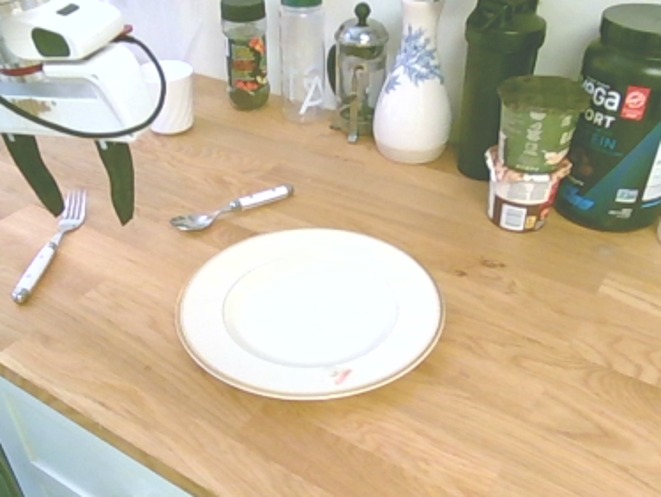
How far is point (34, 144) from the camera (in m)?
0.675
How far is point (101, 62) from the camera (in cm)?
56.1
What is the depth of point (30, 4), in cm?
54.8
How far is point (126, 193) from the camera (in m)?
0.669
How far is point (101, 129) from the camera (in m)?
0.606
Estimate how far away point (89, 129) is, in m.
0.612
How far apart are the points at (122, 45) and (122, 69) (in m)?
0.025
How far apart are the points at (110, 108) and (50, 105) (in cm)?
6.4
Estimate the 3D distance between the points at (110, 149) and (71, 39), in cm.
10.9
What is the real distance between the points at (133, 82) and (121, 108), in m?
0.026
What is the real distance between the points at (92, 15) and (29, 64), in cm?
7.0
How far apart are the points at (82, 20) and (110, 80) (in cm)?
5.0
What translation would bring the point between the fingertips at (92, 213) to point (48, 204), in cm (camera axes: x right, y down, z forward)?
-4.5, -0.9, 0.0
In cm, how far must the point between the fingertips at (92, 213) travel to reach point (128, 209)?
5.0
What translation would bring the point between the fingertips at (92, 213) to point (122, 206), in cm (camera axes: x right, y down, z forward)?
4.1, -0.3, -3.6
